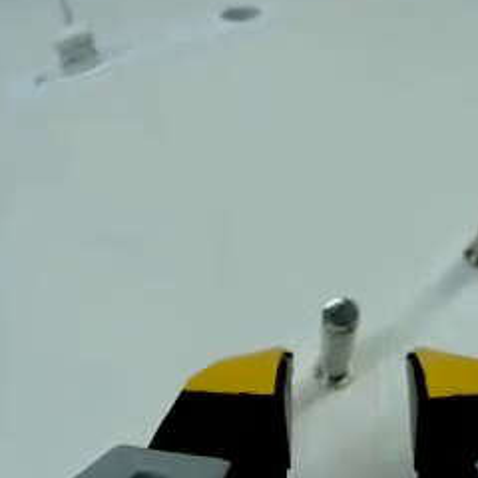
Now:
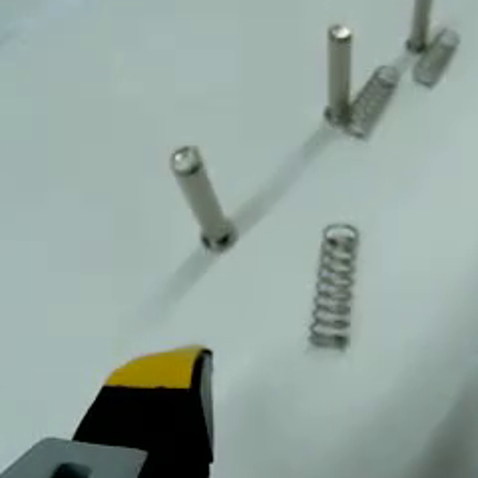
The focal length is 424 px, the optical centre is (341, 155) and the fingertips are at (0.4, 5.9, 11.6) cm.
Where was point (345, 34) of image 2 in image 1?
out of view
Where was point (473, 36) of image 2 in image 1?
out of view
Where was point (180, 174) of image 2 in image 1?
[332, 324]
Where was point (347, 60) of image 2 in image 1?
out of view
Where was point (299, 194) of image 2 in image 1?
[427, 340]
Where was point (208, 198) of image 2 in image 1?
[347, 348]
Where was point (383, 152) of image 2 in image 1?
out of view
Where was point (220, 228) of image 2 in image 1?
[339, 367]
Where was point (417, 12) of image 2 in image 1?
out of view
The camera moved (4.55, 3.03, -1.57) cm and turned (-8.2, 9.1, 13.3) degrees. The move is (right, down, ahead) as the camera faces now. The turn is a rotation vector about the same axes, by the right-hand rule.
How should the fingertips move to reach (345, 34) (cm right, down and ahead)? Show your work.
Same point in image 1: out of view, so can't triangulate
Estimated depth ≈ 19.5 cm
Right of the camera = (x − centre x) × depth / focal length = (345 − 341) × 19.5 / 424 = 0.2 cm
Down from the camera = (y − centre y) × depth / focal length = (34 − 155) × 19.5 / 424 = -5.6 cm
Offset = (right, down, depth) − fingertips = (0.2, -5.6, 19.5) − (0.4, 5.9, 11.6) = (-0.2, -11.5, 7.9) cm
Between the fingers? no
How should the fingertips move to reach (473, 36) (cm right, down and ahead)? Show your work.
Same point in image 1: out of view, so can't triangulate
Estimated depth ≈ 29.8 cm
Right of the camera ≈ 9.8 cm
Down from the camera ≈ -8.9 cm
Offset = (right, down, depth) − fingertips = (9.8, -8.9, 29.8) − (0.4, 5.9, 11.6) = (9.4, -14.8, 18.2) cm
Between the fingers? no
